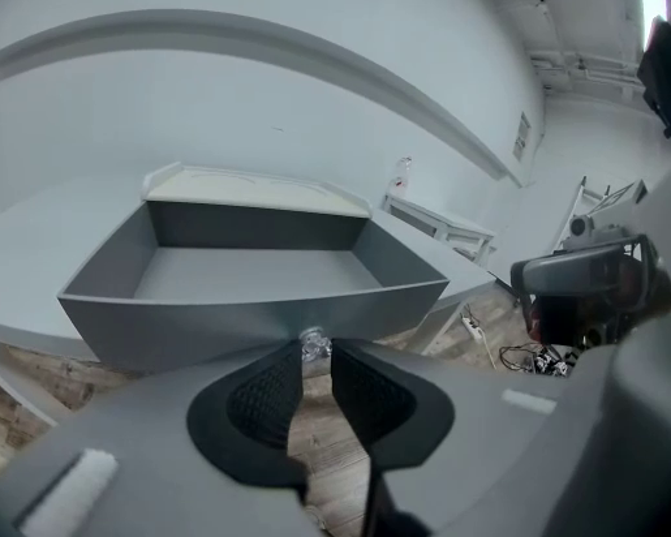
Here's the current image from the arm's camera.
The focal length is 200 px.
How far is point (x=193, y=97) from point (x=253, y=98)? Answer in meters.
0.302 m
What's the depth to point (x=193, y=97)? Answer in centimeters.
59.3 cm
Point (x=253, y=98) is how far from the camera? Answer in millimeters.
723 mm
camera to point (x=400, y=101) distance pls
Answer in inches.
39.4 in
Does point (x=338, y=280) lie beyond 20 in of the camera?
no
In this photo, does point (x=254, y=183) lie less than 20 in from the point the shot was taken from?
yes
